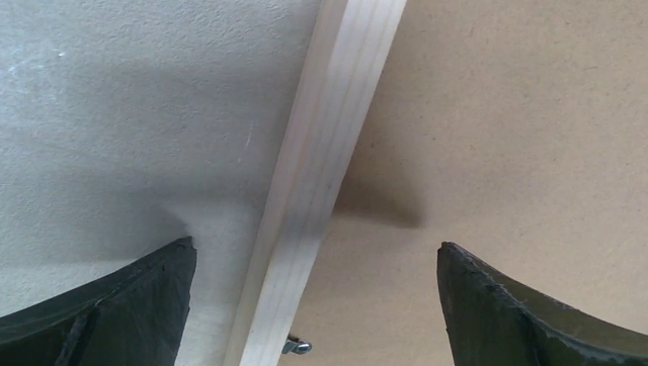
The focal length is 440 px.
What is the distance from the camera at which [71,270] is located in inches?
5.69

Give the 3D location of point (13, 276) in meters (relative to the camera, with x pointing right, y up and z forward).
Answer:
(-0.098, -0.030, 0.140)

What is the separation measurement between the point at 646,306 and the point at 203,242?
0.886 feet

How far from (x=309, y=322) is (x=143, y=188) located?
0.09 metres

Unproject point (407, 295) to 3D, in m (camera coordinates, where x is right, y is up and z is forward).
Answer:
(0.038, -0.051, 0.195)

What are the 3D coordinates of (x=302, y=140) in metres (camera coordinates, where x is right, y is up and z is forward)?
(-0.006, 0.013, 0.128)

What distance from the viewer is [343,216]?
0.16 metres

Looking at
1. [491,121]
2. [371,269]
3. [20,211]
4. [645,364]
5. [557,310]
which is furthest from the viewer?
[371,269]

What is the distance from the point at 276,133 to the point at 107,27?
0.05 meters

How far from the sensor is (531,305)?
89 mm

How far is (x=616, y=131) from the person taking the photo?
17.0 cm

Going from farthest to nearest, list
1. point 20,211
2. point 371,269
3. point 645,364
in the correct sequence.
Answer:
point 371,269 > point 20,211 > point 645,364

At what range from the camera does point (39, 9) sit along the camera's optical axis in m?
0.10

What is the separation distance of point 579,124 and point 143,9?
156 mm

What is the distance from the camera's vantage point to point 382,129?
0.14 meters

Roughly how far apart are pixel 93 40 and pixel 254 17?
1.58 inches

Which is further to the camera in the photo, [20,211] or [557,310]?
[20,211]

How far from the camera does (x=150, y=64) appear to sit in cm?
11.5

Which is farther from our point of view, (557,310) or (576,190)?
(576,190)

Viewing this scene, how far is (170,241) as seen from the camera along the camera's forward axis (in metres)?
0.15

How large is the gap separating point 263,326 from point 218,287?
0.02m

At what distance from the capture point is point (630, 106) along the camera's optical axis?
0.17 m

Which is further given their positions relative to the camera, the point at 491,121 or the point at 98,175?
the point at 491,121
